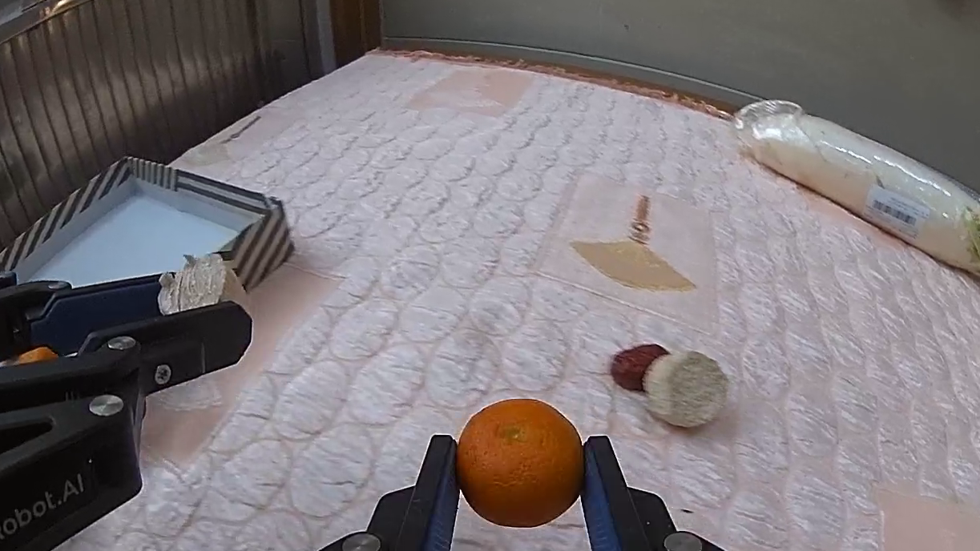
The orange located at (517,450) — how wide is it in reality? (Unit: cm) The orange located at (517,450): about 2.9cm.
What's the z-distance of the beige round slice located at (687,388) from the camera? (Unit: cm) I'd estimate 19.1cm.
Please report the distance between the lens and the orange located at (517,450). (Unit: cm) 10.8cm or so.
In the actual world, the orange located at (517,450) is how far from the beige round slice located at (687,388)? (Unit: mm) Somewhere around 109mm.
